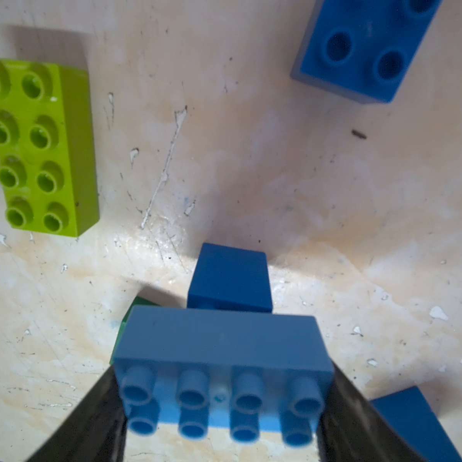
> How far away does the blue brick located at x=237, y=371 sit from the point where this was shot? In metres, please. Return JSON.
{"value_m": 0.074}
> Give me the longest visible dimension of the blue brick located at x=237, y=371. In metres, please. Return JSON.
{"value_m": 0.064}
